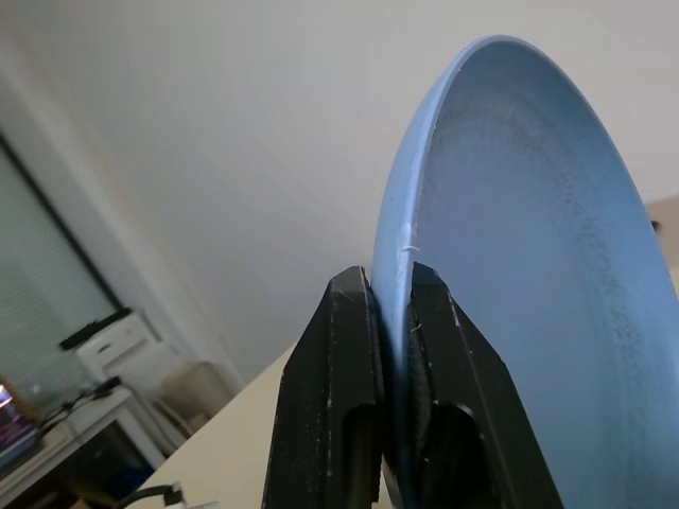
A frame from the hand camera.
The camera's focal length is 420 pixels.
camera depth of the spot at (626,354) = 18.8 cm.
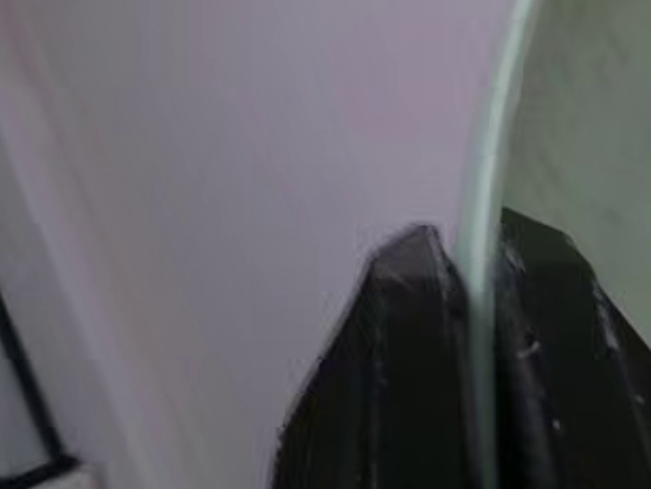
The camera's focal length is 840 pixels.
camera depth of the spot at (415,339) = 6.8 cm.
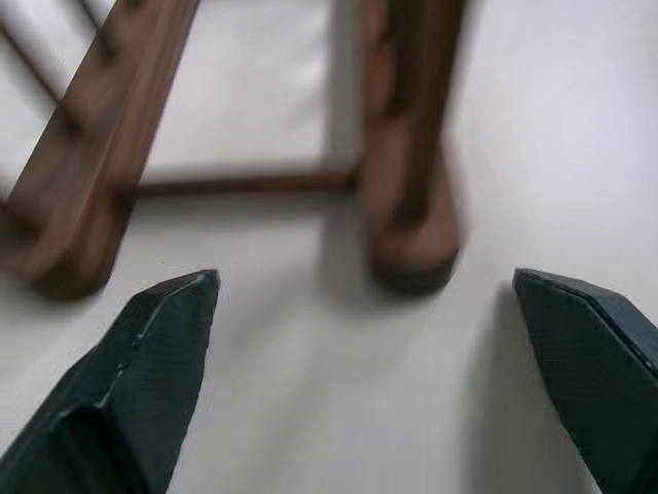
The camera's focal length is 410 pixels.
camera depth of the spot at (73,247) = 10.8 cm.
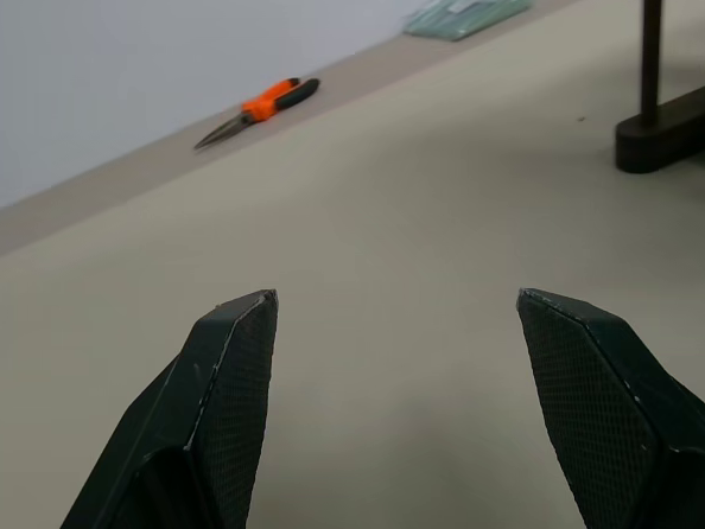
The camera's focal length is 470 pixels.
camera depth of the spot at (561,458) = 8.3 cm.
